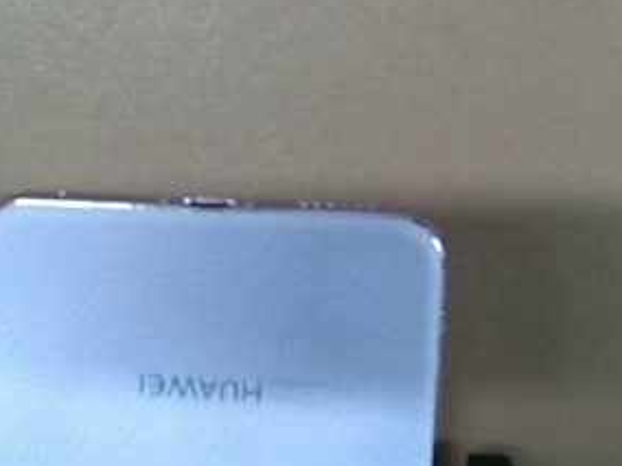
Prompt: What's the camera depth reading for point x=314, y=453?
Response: 137 millimetres.

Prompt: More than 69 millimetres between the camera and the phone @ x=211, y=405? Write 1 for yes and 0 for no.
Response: 1

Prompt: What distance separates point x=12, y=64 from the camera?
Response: 144 millimetres.

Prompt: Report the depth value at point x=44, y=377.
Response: 137 millimetres.

